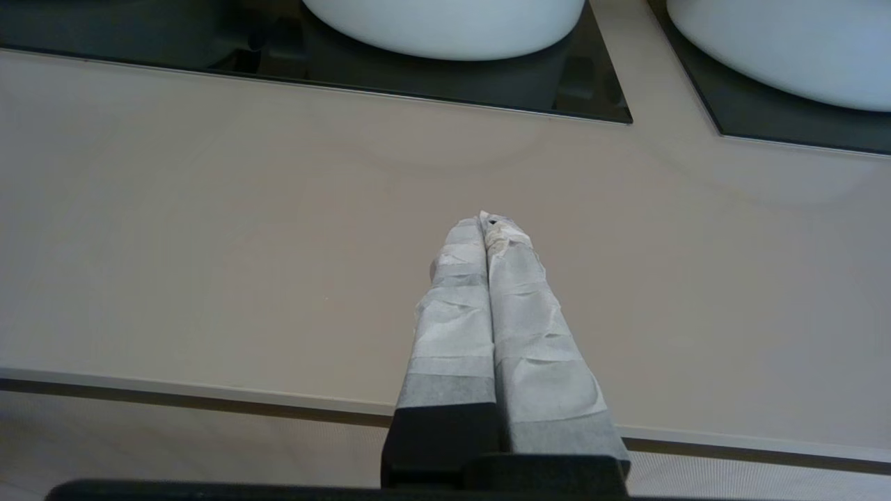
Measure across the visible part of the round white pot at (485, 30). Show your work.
True span: about 24.1 cm
Edge pixels: (337, 30), (571, 30)
Span in the image = 571 - 337 = 234 px
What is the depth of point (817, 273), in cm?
31.6
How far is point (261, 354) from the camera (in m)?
0.251
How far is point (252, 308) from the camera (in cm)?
26.8
